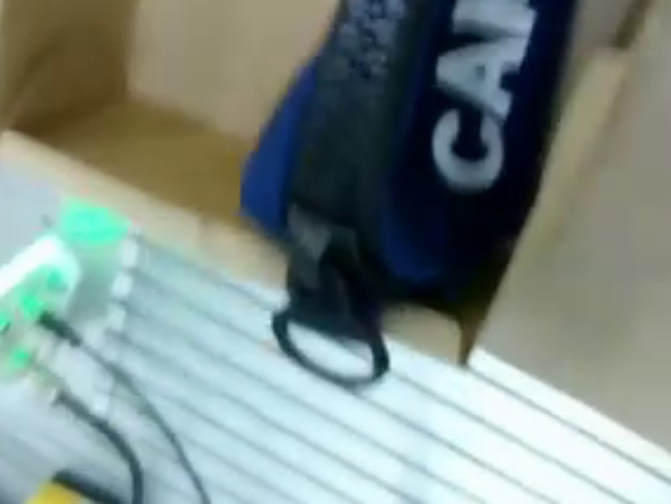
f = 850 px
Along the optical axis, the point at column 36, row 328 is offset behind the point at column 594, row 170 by 28.2cm.
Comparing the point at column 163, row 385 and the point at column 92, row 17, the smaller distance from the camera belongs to the point at column 92, row 17.
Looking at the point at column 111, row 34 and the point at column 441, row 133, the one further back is the point at column 111, row 34.
